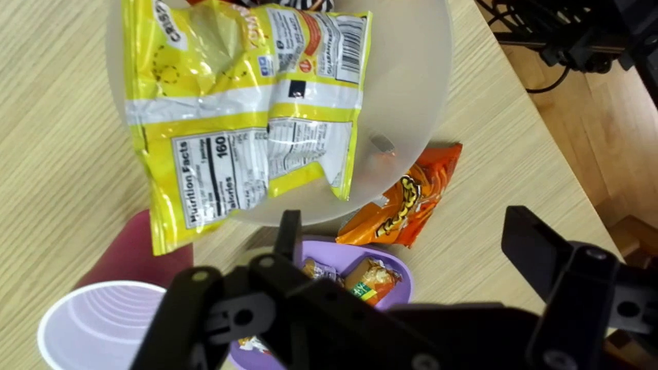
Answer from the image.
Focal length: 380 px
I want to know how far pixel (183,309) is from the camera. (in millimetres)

92

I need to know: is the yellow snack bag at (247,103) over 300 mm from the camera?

no

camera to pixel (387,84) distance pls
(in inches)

11.7

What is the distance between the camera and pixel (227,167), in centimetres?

19.5

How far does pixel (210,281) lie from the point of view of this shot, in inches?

4.1

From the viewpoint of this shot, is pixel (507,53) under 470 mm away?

no

